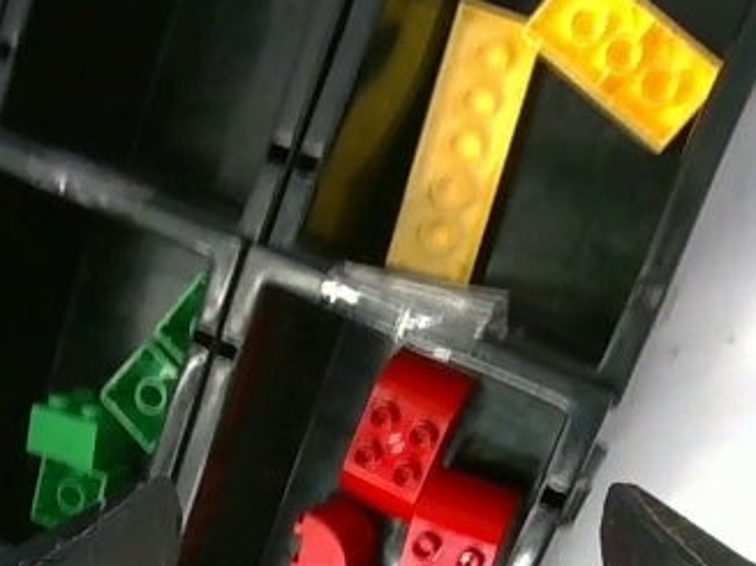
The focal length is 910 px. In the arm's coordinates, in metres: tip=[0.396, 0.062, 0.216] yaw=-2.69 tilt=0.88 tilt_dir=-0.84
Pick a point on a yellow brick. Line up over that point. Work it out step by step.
Yellow brick: pixel (597, 31)
Spot straight below the gripper: (578, 418)
Offset right in the image ≈ 0.010 m
Offset up in the image ≈ 0.133 m
Image right, in the arm's axes = (cos(yaw), sin(yaw)) = (cos(-2.69), sin(-2.69)) = (-0.900, -0.436)
Image up, in the arm's axes = (-sin(yaw), cos(yaw)) = (0.436, -0.900)
Move = offset right × image right + offset up × image up = 0.010 × (-0.900, -0.436) + 0.133 × (0.436, -0.900) = (0.049, -0.124) m
Goal = tip + move = (0.396, 0.062) + (0.049, -0.124) = (0.445, -0.062) m
Distance to move = √(0.049² + (-0.124)²) = 0.133 m
Lined up before the move (within 0.02 m)? 0.133 ≥ 0.02, so no
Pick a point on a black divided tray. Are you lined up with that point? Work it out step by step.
Black divided tray: pixel (181, 88)
Spot straight below the gripper: (578, 418)
Offset right in the image ≈ -0.161 m
Offset up in the image ≈ 0.133 m
Image right, in the arm's axes = (cos(yaw), sin(yaw)) = (cos(-2.69), sin(-2.69)) = (-0.900, -0.436)
Image up, in the arm's axes = (-sin(yaw), cos(yaw)) = (0.436, -0.900)
Move = offset right × image right + offset up × image up = -0.161 × (-0.900, -0.436) + 0.133 × (0.436, -0.900) = (0.203, -0.050) m
Goal = tip + move = (0.396, 0.062) + (0.203, -0.050) = (0.599, 0.012) m
Distance to move = √(0.203² + (-0.050)²) = 0.209 m
Lined up (within 0.02 m)? 0.209 ≥ 0.02, so no
